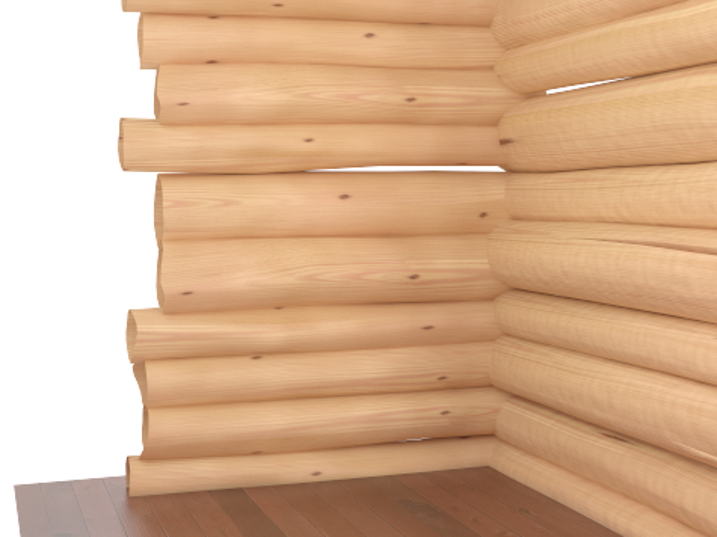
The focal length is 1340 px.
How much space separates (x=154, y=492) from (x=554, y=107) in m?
3.39

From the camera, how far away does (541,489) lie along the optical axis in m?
8.08

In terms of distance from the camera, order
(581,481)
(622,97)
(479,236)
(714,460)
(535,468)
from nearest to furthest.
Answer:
(714,460)
(622,97)
(581,481)
(535,468)
(479,236)

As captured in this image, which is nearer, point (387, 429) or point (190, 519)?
point (190, 519)

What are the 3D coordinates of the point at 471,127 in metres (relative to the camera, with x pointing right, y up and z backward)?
(0.75, 0.94, -8.86)

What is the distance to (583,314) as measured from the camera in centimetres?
762

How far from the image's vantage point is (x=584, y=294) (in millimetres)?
7527

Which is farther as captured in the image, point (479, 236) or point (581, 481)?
point (479, 236)

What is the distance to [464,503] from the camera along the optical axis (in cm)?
790

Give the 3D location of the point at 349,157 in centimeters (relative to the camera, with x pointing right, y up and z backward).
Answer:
(-6, 72, -865)

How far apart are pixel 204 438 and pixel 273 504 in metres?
0.69

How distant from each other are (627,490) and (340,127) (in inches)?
119

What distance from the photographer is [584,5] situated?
24.3 feet

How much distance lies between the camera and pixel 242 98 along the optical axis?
8.33m

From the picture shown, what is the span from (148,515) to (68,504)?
0.62 metres

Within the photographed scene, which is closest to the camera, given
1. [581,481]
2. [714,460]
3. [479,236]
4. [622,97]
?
[714,460]

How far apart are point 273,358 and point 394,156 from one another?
59.7 inches

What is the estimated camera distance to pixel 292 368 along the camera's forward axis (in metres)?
8.58

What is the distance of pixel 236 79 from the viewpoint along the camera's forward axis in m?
8.35

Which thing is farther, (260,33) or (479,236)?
(479,236)

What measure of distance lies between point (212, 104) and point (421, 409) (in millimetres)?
2379

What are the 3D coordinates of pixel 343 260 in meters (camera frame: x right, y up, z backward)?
(-0.09, 0.05, -8.55)

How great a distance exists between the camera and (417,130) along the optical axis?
345 inches
